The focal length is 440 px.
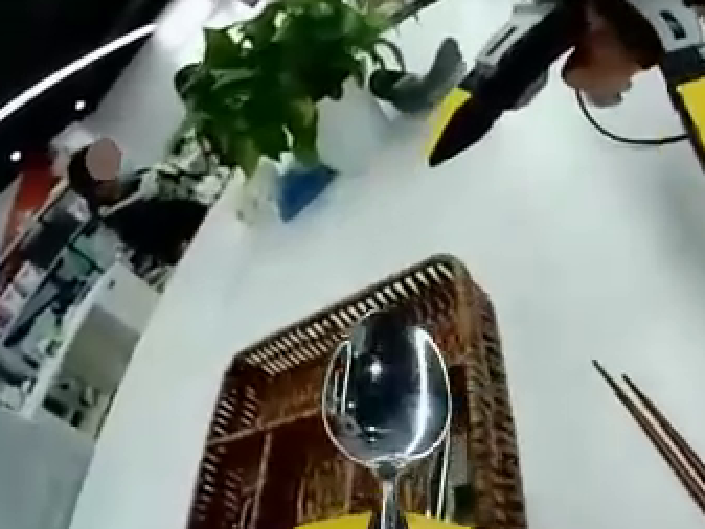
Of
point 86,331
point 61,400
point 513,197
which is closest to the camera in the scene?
point 513,197

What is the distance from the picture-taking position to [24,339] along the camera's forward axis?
11.603ft

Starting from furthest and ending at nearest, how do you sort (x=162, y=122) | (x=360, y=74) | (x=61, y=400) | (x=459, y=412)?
1. (x=162, y=122)
2. (x=61, y=400)
3. (x=360, y=74)
4. (x=459, y=412)

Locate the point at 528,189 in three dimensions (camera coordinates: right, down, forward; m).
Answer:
(0.160, -0.071, 0.379)

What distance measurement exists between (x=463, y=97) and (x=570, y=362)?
0.558ft

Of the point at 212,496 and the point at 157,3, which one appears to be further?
the point at 157,3

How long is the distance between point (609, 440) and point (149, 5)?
5650 millimetres

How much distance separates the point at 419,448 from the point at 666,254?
227 mm

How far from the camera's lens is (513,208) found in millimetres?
374

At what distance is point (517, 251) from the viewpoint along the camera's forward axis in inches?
13.14

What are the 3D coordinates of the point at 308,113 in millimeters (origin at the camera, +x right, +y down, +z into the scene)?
(-64, -212, 596)

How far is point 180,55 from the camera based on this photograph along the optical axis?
15.187 feet

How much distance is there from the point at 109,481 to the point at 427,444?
0.674 meters

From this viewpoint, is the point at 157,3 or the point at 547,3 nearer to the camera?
the point at 547,3

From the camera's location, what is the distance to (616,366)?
21.6cm

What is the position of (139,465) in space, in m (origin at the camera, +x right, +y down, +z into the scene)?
(-0.313, 0.279, 0.533)

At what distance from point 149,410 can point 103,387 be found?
8.944ft

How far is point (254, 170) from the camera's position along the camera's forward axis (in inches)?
23.93

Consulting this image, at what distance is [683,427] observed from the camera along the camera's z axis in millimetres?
165

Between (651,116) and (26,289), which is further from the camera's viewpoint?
(26,289)

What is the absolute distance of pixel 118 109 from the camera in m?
4.865

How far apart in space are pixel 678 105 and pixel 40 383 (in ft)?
10.256

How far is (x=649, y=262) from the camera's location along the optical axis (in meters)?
0.243
